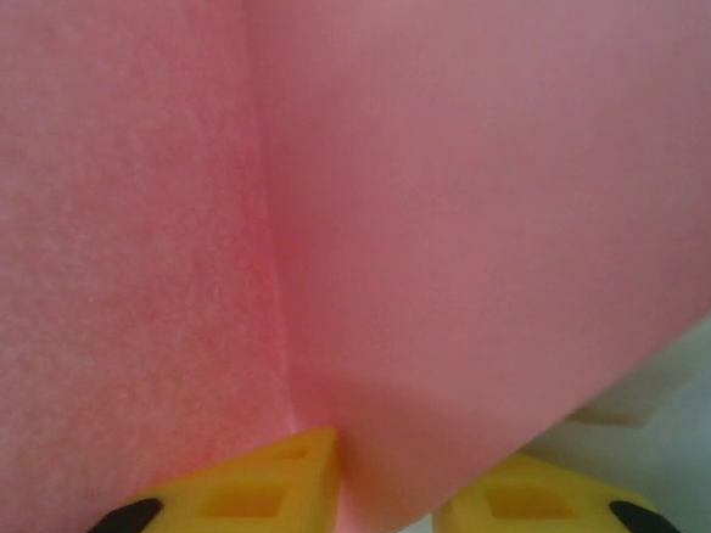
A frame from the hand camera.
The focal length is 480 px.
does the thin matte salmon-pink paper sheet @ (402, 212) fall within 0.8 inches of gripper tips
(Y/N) N
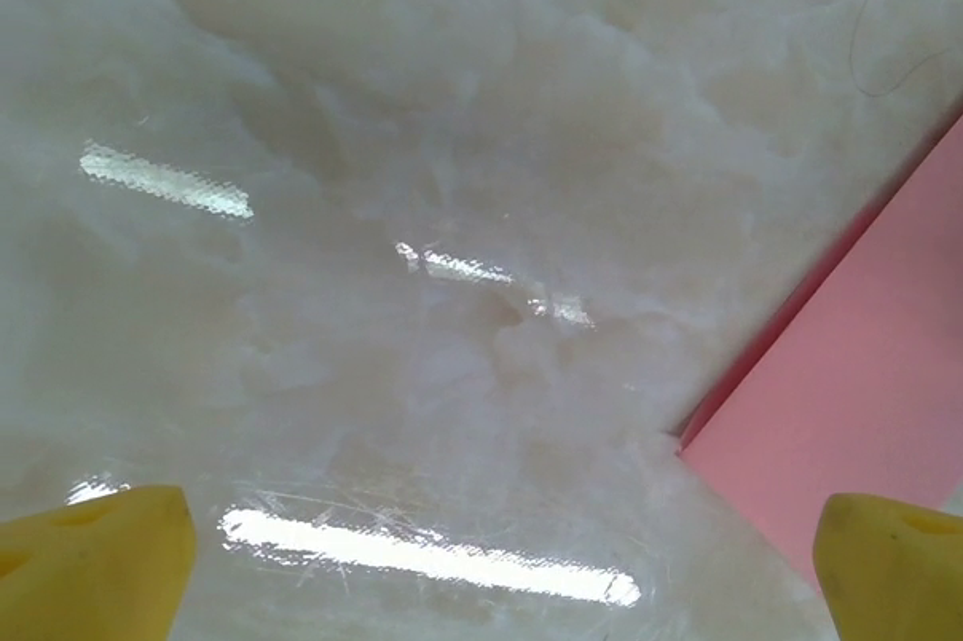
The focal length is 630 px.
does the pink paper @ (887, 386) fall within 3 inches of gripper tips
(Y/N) N
